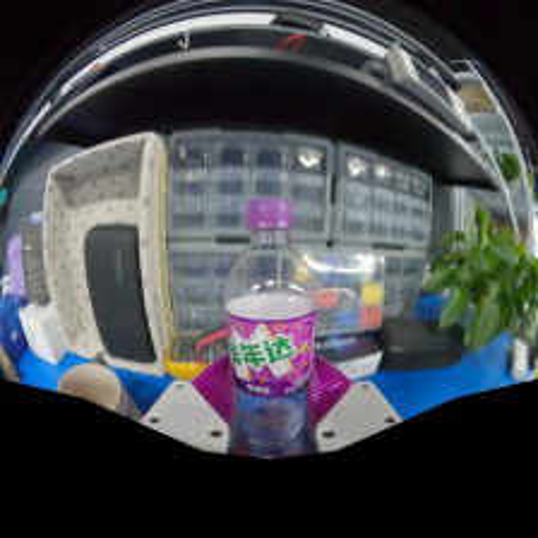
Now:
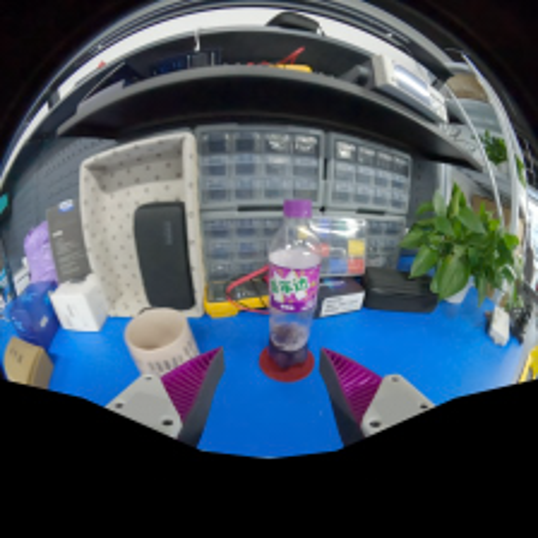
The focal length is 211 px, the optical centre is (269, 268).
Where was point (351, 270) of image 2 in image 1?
[365, 323]
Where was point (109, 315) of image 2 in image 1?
[68, 350]
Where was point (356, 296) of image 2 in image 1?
[371, 359]
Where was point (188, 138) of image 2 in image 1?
[149, 139]
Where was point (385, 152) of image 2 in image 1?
[404, 171]
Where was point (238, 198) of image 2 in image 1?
[219, 225]
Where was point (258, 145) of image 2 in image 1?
[247, 157]
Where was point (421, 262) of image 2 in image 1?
[452, 308]
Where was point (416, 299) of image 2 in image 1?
[443, 355]
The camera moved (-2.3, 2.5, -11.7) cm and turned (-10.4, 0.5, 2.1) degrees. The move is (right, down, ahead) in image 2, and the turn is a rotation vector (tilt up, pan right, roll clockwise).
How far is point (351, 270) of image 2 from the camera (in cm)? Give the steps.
In image 1: (365, 323)
Lens distortion: too large to triangulate
Depth: about 46.1 cm
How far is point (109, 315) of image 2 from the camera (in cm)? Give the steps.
In image 1: (68, 350)
Lens distortion: too large to triangulate
Depth: about 37.6 cm
